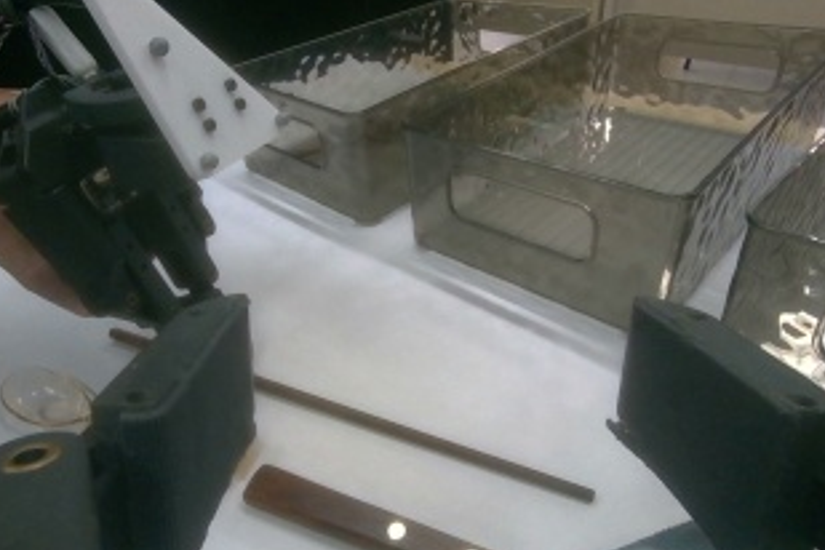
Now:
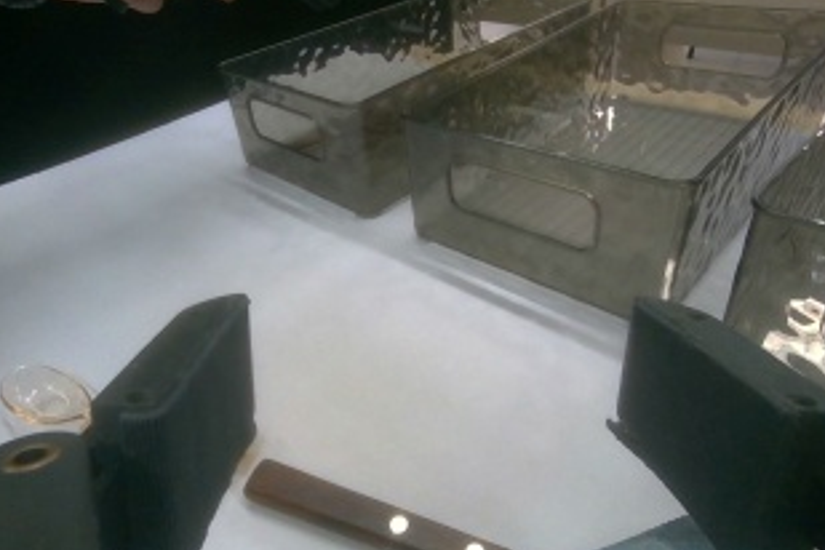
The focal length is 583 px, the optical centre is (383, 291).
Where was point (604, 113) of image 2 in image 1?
[602, 124]
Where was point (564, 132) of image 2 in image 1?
[562, 143]
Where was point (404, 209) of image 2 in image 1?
[403, 217]
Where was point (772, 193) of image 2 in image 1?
[766, 208]
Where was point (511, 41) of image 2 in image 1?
[511, 52]
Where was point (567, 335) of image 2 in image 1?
[563, 344]
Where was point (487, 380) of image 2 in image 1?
[484, 388]
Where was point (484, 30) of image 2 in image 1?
[484, 41]
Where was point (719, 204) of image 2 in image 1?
[714, 217]
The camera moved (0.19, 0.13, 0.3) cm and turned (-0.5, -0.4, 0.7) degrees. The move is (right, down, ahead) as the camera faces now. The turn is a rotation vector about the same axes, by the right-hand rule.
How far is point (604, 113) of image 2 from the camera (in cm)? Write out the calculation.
Match in image 1: (602, 124)
Lens distortion: small
With the camera's turn undone = (602, 124) rotated by (0.5, 0.4, -0.7) degrees = (605, 115)
Shift in y = 115 - 113 = 2 px, too small to triangulate
Depth: about 45.6 cm
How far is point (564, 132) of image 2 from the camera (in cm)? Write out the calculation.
Match in image 1: (562, 143)
Lens distortion: small
With the camera's turn undone = (562, 143) rotated by (0.5, 0.4, -0.7) degrees = (565, 135)
Shift in y = 135 - 132 = 3 px, too small to triangulate
Depth: about 43.7 cm
